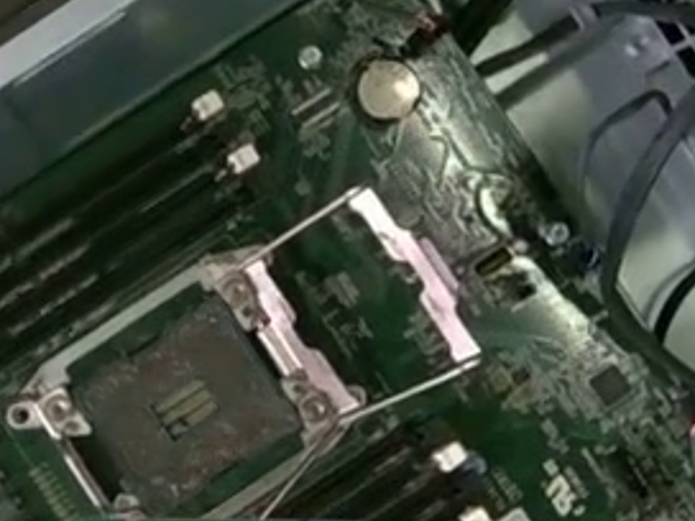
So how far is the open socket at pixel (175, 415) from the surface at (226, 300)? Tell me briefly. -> About 0.04 m.
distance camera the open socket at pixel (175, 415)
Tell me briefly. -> Approximately 0.33 m.
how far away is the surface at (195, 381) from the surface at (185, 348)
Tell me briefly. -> ~0.01 m
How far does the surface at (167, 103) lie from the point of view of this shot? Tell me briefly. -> 0.33 m or so.
